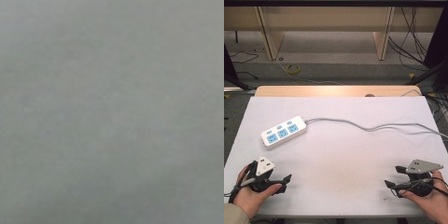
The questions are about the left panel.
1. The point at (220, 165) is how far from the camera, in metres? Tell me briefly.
0.14 metres or so.
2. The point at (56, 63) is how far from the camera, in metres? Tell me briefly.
0.15 metres or so.
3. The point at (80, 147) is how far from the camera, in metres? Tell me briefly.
0.14 metres or so.
